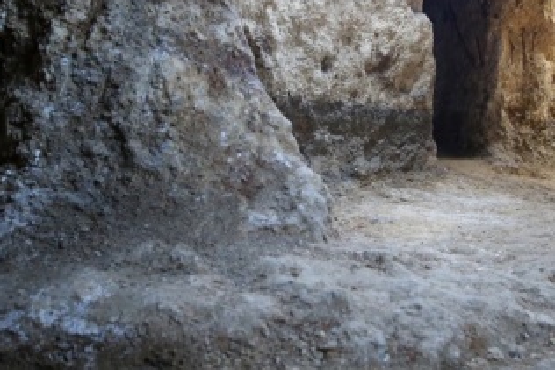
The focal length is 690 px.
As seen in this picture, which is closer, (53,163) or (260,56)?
(53,163)

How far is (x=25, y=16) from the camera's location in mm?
2910

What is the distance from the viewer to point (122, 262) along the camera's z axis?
8.51ft

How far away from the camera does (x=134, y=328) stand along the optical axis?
216cm

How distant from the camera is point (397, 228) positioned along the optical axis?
396 cm

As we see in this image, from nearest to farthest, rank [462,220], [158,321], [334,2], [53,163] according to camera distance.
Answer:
[158,321], [53,163], [462,220], [334,2]

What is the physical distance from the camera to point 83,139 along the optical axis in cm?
283

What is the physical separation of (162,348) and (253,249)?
31.1 inches

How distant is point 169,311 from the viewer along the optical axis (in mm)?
2199

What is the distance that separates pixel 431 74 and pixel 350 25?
1054mm

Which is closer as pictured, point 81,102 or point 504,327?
point 504,327

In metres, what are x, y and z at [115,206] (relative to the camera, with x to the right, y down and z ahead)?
(-0.62, 0.07, 2.79)

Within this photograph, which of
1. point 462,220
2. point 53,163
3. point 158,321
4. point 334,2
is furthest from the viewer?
point 334,2

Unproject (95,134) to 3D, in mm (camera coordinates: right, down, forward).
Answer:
(-713, -212, 2836)

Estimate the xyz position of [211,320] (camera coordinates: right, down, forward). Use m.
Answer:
(-0.19, 0.40, 2.18)

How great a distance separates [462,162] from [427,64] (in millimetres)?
1436

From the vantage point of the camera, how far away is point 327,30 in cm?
534

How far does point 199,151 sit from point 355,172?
2918mm

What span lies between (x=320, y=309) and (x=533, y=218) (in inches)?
106

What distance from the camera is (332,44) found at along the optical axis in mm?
5384

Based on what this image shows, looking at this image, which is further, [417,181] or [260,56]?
[417,181]

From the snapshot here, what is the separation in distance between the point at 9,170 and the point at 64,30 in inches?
23.4

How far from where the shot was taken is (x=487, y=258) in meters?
3.21
